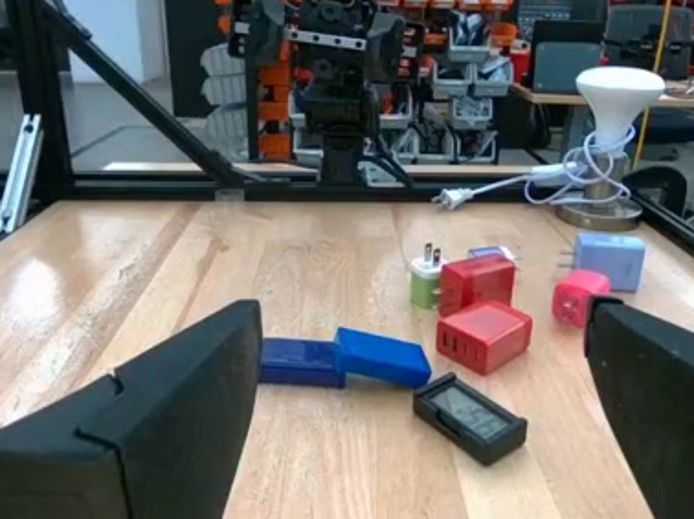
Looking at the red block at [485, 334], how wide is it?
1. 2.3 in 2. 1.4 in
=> 1.
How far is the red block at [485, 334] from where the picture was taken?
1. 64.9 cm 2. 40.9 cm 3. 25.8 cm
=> 2.
